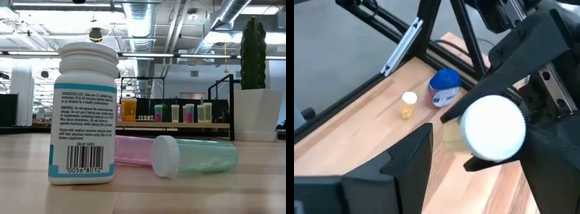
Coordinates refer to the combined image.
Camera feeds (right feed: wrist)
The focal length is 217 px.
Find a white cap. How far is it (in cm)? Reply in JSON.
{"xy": [492, 127], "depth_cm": 8.8}
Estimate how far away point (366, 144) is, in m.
0.39
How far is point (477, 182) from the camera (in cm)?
41.3
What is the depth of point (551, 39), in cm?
11.9
